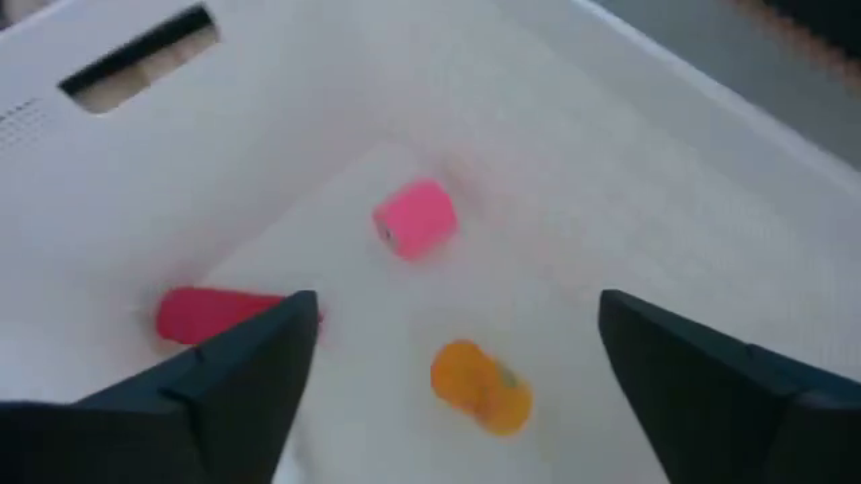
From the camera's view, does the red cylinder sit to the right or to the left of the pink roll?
Left.

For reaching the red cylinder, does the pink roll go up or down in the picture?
Down.

